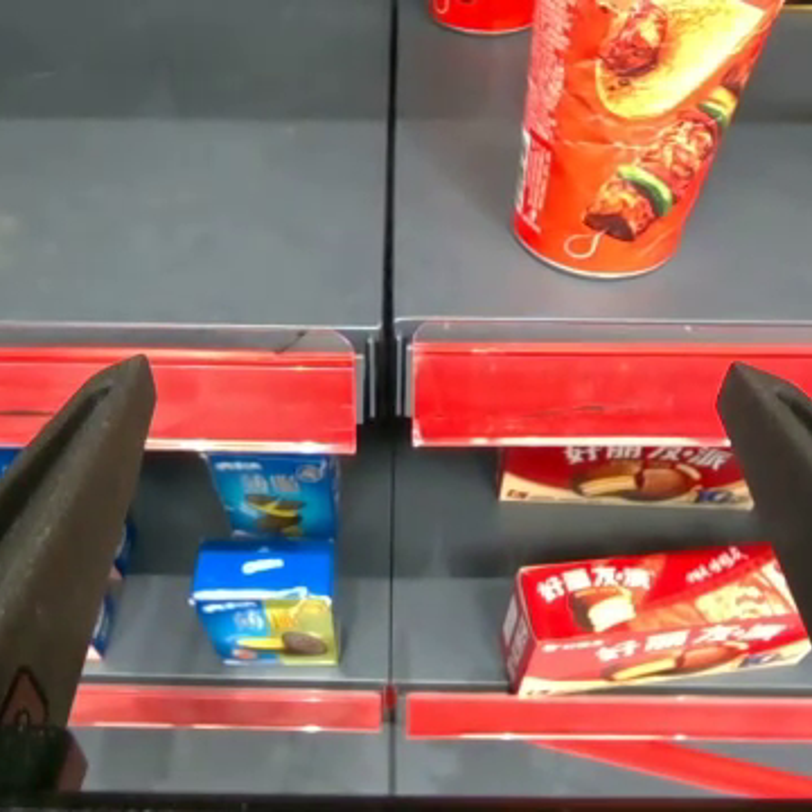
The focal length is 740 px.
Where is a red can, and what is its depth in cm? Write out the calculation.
Pixel: (630, 125)
Opposite edges: (521, 124), (721, 142)
Apparent size = √((721 − 521)² + (142 − 124)²) = 201 px
Actual size ≈ 6.6 cm
Distance from the camera = focal length × actual size / apparent size = 740 × 6.6 / 201 = 24.3 cm
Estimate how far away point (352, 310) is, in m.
0.27
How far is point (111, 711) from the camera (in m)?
0.58
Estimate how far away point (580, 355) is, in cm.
26.1
